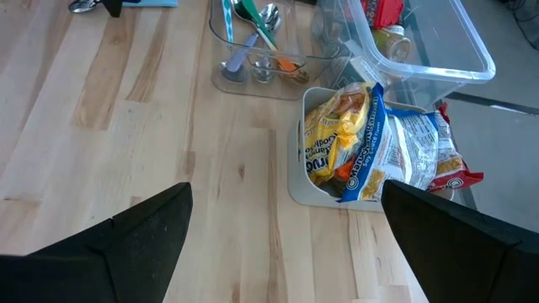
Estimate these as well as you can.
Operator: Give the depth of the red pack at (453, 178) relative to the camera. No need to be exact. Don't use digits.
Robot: thirty-two centimetres
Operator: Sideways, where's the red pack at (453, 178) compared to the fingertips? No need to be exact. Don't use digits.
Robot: right: twenty-one centimetres
